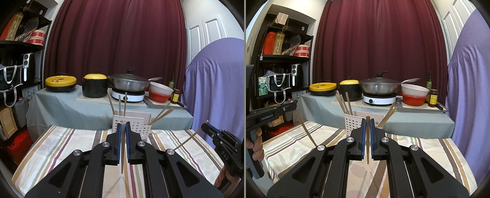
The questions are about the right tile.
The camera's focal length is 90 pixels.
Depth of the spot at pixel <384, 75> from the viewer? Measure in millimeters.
1018 mm

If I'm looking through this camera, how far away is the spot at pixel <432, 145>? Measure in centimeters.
36.0 cm

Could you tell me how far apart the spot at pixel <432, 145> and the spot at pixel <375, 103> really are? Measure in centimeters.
44.3 cm

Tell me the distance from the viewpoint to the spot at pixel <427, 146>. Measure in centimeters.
36.4 cm

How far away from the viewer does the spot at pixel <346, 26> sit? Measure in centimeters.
99.9 cm

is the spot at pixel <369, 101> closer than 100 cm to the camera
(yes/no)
Yes

